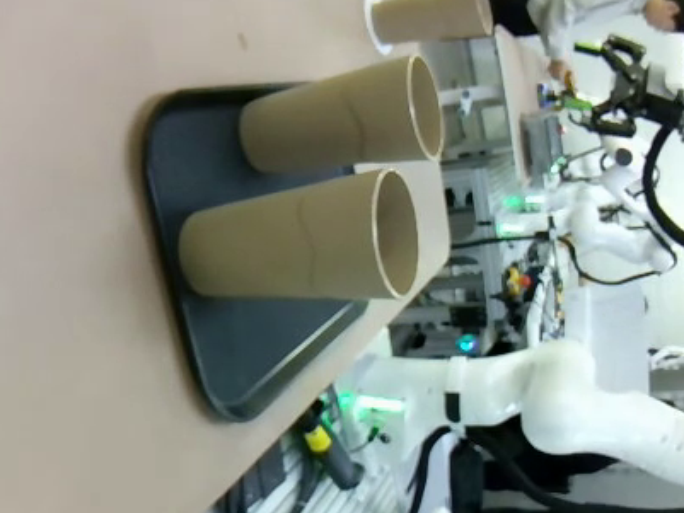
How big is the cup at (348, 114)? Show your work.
Actual span ≈ 16.8 cm
Edge pixels: (240, 124), (439, 106)
Span in the image = √((439 − 240)² + (124 − 106)²) = 200 px
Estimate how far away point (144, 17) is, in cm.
40.3
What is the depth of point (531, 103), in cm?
233.5
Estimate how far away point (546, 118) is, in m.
2.235
